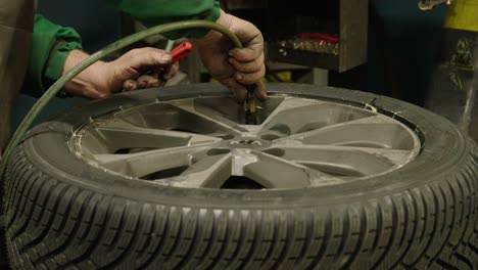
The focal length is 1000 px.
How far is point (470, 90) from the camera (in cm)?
167.8
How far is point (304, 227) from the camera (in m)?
1.102
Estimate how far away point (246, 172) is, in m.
1.324
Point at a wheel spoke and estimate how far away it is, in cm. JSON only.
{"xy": [343, 159], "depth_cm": 133.2}
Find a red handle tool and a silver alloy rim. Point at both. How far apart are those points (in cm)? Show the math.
Red handle tool: pixel (177, 54), depth ≈ 158.7 cm
Silver alloy rim: pixel (246, 148), depth ≈ 134.9 cm
Difference across the image ≈ 18.2 cm
Depth difference = 158.7 − 134.9 = 23.8 cm
Straight-line distance = √(difference across the image² + depth difference²) = √(18.2² + 23.8²) = 30.0 cm
